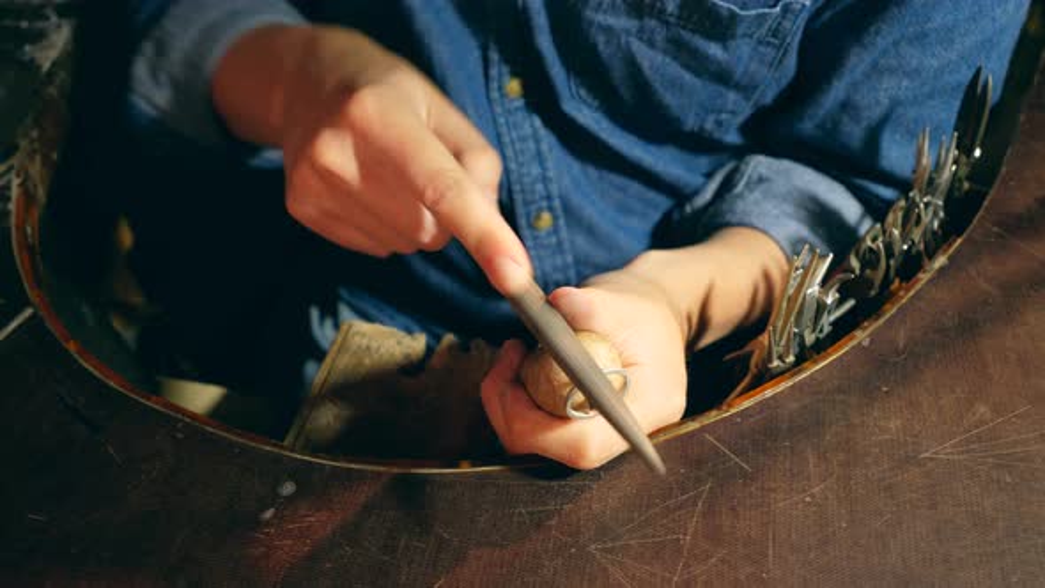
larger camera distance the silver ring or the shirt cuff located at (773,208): the shirt cuff
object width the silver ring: 0.017 metres
